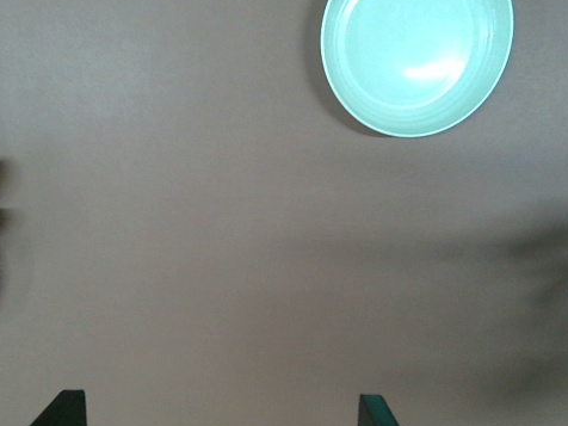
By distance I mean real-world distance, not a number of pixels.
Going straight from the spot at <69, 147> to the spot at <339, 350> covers 0.41 m.
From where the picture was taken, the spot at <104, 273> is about 0.54 m away.
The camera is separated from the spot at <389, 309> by 0.58 m.
